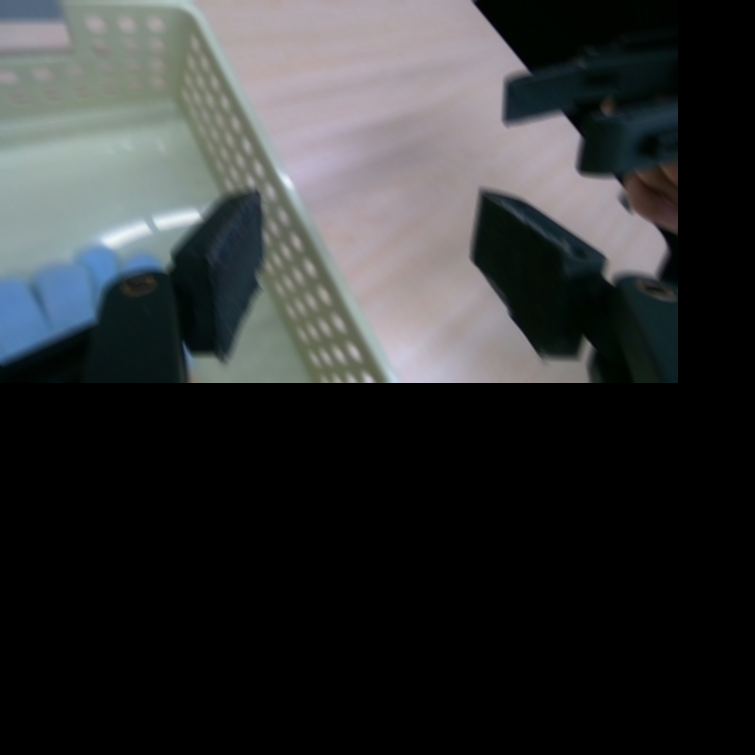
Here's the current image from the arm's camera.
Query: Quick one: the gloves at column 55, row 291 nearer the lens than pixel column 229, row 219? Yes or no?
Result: no
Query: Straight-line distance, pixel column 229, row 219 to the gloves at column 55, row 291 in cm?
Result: about 15.4 cm
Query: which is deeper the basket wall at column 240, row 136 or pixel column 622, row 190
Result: pixel column 622, row 190
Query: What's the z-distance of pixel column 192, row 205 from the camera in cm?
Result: about 23.4 cm
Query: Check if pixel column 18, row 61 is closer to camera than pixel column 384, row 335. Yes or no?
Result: yes
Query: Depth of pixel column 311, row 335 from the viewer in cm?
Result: about 19.8 cm
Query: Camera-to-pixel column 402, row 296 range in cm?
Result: about 27.2 cm
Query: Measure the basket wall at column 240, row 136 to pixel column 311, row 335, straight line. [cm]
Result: about 12.1 cm
